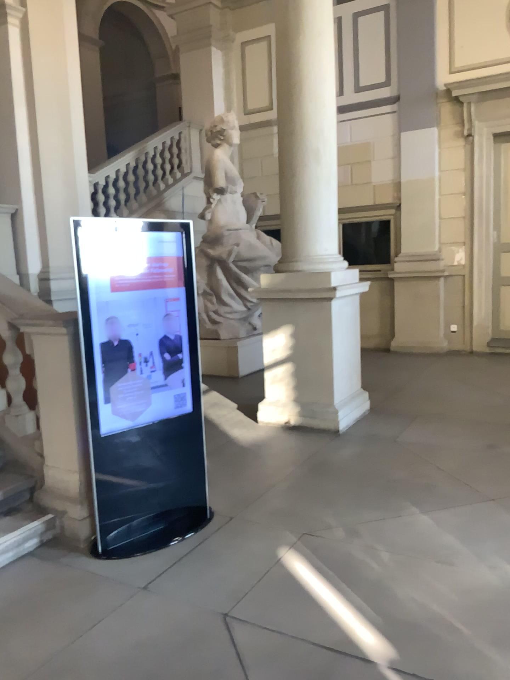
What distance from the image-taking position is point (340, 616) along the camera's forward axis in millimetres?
2455

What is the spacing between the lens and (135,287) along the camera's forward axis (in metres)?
3.20

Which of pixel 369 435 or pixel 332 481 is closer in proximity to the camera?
pixel 332 481

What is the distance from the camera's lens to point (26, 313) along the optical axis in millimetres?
3393

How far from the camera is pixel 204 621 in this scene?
2.46 m

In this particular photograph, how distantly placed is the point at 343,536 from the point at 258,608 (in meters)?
0.78

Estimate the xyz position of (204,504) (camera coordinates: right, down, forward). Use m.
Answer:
(-0.30, 1.05, 3.46)

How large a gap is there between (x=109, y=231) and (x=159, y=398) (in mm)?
1006

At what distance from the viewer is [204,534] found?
3275 mm

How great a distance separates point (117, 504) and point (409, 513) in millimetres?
1718

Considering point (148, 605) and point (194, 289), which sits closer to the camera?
point (148, 605)

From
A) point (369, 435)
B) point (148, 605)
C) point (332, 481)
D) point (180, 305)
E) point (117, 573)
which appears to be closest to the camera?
point (148, 605)

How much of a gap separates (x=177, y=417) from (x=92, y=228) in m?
1.20

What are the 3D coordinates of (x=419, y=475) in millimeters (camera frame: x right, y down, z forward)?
(1165, 1004, 3992)

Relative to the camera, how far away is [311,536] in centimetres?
318

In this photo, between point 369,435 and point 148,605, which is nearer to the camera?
point 148,605

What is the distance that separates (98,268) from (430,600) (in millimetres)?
2319

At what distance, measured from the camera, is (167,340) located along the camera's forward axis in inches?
132

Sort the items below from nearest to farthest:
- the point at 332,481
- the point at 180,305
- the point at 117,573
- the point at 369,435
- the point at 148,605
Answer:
the point at 148,605, the point at 117,573, the point at 180,305, the point at 332,481, the point at 369,435

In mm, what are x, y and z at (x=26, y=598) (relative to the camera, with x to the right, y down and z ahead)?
(-1084, 1265, 2711)

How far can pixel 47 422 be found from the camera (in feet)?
10.9

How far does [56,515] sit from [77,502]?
0.17 metres

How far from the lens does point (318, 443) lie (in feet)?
15.9
